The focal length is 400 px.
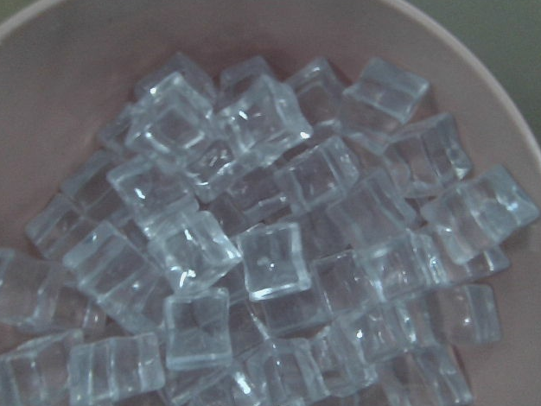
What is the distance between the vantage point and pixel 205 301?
0.507 feet

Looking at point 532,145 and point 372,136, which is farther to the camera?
point 372,136

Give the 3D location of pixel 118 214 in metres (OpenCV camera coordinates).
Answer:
(-0.060, 0.005, 0.160)

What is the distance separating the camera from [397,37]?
14.1cm

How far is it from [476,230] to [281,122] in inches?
3.31

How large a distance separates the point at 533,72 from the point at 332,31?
0.485ft

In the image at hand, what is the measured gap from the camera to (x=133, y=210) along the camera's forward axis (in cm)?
15.8

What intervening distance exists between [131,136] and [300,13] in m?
0.079

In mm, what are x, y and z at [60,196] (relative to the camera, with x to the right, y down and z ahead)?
(-84, -3, 161)

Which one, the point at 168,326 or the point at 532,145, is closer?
the point at 532,145

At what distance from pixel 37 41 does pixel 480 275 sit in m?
0.177

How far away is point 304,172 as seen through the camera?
167 mm

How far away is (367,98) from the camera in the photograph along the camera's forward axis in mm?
158

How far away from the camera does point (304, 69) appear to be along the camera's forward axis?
6.63 inches

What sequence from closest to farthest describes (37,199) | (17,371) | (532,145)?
(532,145) → (17,371) → (37,199)

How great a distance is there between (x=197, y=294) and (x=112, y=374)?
4.2 centimetres

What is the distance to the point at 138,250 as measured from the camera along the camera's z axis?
15.8 cm

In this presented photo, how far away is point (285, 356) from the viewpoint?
16.3 cm

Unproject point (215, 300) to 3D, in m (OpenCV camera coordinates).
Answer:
(-0.021, 0.038, 0.155)

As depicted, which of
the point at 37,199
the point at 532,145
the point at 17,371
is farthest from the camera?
the point at 37,199

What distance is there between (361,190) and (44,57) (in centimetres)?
12.7

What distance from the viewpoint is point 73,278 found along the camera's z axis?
15.6 cm

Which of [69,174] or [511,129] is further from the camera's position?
[69,174]
